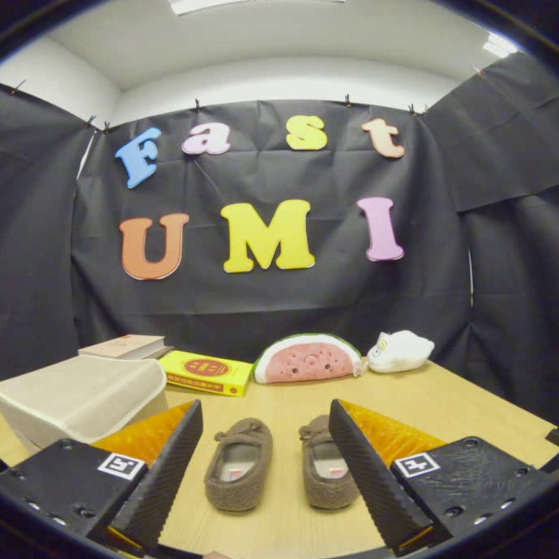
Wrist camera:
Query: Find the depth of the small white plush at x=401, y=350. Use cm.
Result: 64.1 cm
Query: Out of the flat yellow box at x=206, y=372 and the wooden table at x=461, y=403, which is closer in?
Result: the wooden table
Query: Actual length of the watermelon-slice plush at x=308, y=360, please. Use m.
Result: 0.281 m
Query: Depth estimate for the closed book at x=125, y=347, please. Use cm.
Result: 66.7 cm
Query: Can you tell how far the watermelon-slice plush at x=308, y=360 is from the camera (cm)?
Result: 66.6 cm
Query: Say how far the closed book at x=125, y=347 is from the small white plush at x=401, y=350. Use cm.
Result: 79.4 cm
